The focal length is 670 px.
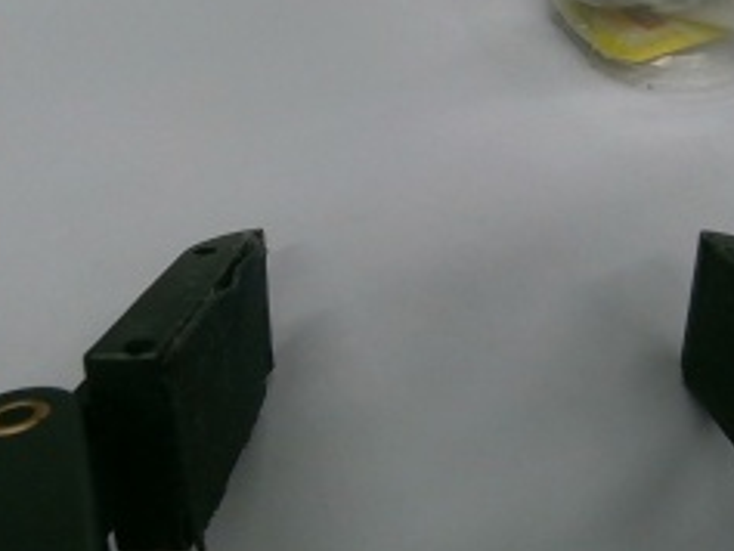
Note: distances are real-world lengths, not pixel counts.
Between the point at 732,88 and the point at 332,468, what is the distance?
0.108 metres

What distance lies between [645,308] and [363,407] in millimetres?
50

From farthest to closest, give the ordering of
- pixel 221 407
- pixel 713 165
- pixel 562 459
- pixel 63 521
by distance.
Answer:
pixel 713 165
pixel 562 459
pixel 221 407
pixel 63 521

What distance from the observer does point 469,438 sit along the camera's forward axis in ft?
0.339

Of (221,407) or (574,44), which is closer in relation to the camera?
(221,407)

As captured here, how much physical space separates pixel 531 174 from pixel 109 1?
104 mm

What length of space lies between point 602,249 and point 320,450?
0.193ft

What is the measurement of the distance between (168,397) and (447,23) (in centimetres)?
11.0

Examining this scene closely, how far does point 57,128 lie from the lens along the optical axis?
138 millimetres

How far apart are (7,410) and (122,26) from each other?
0.111 meters

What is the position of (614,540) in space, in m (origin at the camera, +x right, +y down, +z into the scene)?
(0.035, 0.038, 0.095)

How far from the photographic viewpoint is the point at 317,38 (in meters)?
0.145

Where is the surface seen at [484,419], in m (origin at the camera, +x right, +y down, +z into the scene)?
(0.018, 0.022, 0.105)

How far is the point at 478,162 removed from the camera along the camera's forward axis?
0.127m

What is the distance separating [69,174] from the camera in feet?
0.433

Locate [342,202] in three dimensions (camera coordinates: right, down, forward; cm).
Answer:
(-0.4, -1.4, 12.5)

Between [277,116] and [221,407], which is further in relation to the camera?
[277,116]

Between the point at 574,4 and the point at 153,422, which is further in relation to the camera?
the point at 574,4

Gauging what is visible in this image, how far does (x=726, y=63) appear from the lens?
134 millimetres

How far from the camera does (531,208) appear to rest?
0.397 ft

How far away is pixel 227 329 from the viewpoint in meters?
0.079

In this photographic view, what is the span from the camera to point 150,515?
0.068 m

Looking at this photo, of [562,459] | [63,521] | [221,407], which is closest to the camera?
[63,521]
